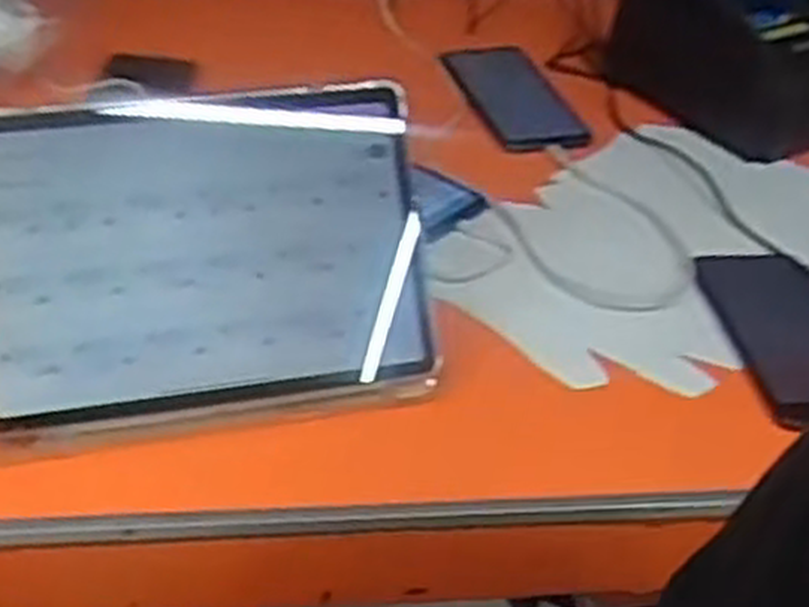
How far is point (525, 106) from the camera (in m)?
0.943
